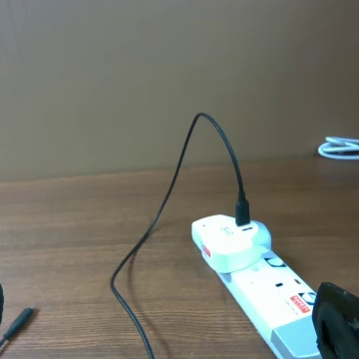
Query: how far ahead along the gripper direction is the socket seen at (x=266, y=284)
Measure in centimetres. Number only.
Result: 16.4
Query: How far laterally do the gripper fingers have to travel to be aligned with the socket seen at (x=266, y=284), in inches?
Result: right 4.0
